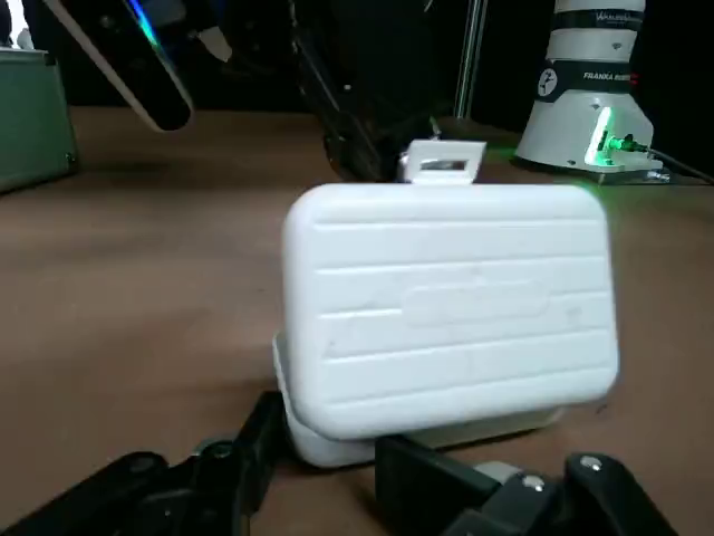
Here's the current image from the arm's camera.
Between the surface at (107, 359) and the surface at (551, 347), the one lying at greater depth is the surface at (107, 359).
In this photo, of the surface at (150, 390) and the surface at (366, 429), the more distant one is the surface at (150, 390).
The depth of the surface at (299, 394) is 4.2 inches.
The range from the camera to the surface at (470, 195) is 4.5 inches.
The distance between the lens and the surface at (445, 355) is 4.4 inches.
